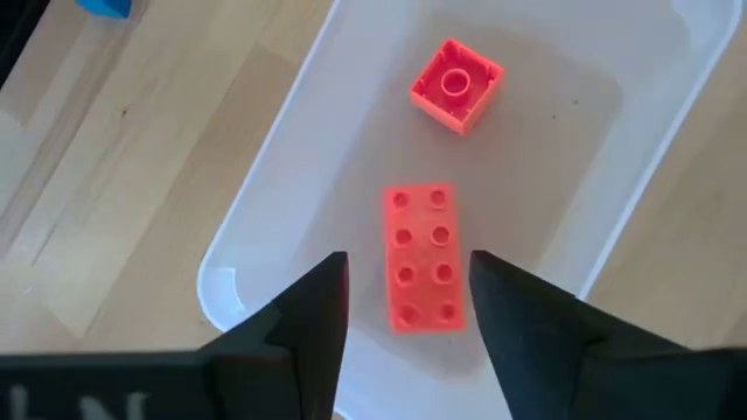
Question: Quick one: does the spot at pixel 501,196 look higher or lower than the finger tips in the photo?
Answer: Higher.

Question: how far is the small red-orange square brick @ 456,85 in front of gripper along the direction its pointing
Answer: ~3.9 inches.

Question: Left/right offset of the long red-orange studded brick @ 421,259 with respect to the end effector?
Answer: 0.4 inches to the right.

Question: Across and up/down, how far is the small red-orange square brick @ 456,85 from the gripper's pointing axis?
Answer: 1.2 inches to the right, 1.9 inches up.

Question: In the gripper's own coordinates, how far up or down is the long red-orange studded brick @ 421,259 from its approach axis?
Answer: 0.9 inches down.

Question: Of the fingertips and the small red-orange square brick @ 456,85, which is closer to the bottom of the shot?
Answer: The fingertips.

